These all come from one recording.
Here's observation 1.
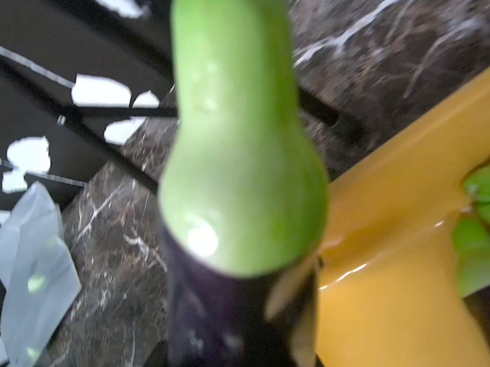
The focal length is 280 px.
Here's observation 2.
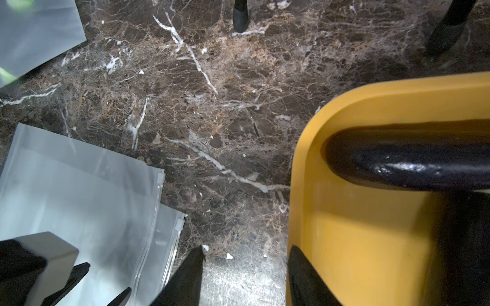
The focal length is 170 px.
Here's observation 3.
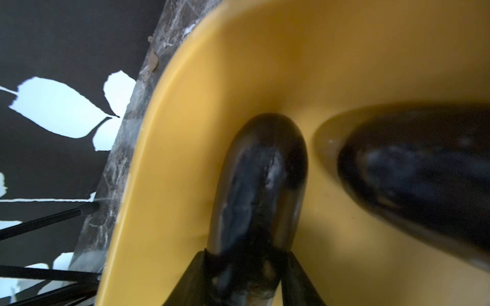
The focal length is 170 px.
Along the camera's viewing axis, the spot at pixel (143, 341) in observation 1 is 0.315 m out.
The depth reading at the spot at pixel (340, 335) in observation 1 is 0.184 m.
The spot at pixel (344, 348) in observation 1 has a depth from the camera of 0.180 m.
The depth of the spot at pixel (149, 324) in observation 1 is 0.316 m.
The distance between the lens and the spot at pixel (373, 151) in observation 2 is 0.122 m.
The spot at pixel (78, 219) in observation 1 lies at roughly 0.548 m from the camera.
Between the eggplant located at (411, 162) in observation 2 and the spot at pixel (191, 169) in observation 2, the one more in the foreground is the eggplant located at (411, 162) in observation 2.
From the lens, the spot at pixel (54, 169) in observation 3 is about 0.279 m away.
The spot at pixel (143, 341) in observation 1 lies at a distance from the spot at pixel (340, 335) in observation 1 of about 0.239 m.
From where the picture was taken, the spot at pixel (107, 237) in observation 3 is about 0.266 m away.
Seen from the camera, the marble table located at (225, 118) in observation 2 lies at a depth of 0.204 m.
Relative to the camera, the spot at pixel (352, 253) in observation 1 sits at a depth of 0.183 m.
